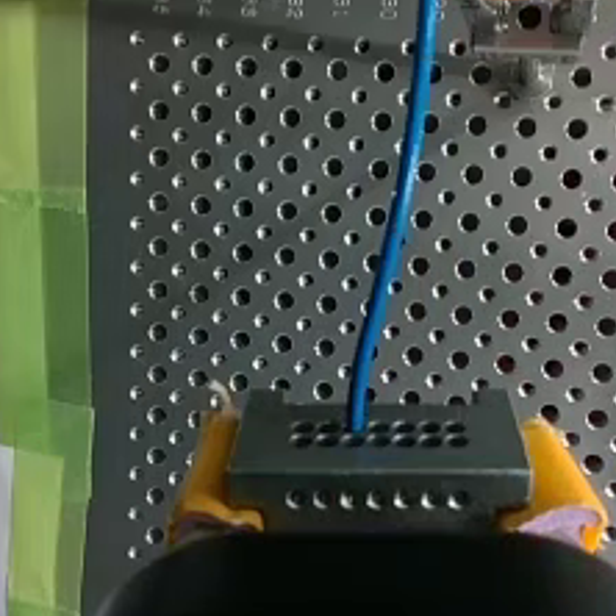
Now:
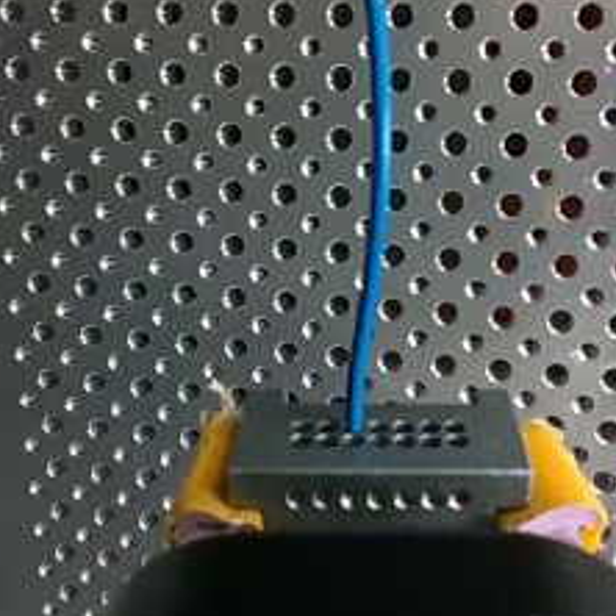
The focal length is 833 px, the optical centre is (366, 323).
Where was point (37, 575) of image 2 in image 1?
out of view
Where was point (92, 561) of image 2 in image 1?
out of view
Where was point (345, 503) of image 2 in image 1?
moved
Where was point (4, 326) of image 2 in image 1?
[121, 529]
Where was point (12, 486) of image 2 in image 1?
out of view
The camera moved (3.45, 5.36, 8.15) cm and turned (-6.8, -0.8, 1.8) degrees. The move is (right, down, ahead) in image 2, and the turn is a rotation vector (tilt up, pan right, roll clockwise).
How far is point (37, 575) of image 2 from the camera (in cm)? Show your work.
Match in image 1: out of view, so can't triangulate
Depth ≈ 37.0 cm
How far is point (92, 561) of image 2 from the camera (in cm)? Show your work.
Match in image 1: out of view, so can't triangulate
Depth ≈ 36.2 cm
